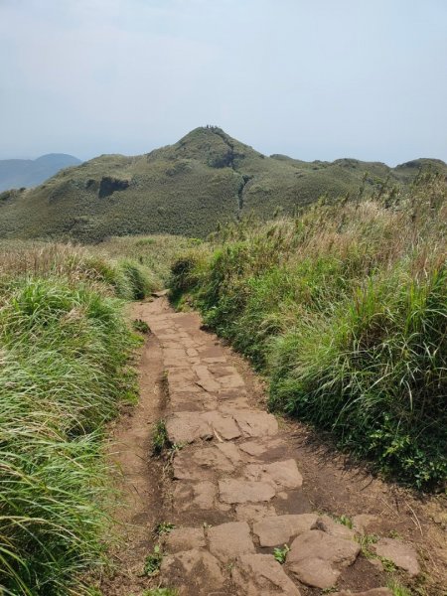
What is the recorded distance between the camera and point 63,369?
10.3ft

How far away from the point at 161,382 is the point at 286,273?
2.19 m

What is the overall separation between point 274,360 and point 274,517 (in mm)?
1892

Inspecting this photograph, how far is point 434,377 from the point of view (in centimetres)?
287

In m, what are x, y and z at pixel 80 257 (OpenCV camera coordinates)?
(-2.42, -0.68, 6.88)

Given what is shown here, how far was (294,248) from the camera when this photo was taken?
20.4 ft

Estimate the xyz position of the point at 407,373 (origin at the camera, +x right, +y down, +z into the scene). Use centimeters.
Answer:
(132, 54, 290)

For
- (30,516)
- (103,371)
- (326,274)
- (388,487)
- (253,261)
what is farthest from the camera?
(253,261)

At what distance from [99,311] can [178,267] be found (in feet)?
15.9

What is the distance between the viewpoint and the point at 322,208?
22.1 feet

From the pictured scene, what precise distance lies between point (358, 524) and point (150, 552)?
3.77 feet

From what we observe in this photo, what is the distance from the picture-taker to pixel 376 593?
1.81 metres

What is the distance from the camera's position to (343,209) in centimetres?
641

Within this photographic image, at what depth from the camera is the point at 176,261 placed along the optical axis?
9.62m

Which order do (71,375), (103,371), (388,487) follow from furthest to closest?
(103,371), (71,375), (388,487)

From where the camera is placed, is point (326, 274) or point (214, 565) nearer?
point (214, 565)

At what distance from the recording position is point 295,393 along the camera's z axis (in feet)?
11.8

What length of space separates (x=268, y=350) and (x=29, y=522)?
3199 millimetres

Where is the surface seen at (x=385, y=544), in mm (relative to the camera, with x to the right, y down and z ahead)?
(844, 1283, 2109)

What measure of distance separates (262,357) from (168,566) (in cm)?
287

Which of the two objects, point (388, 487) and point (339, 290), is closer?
point (388, 487)

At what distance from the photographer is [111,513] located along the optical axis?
7.74ft

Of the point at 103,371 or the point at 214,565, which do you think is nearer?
the point at 214,565
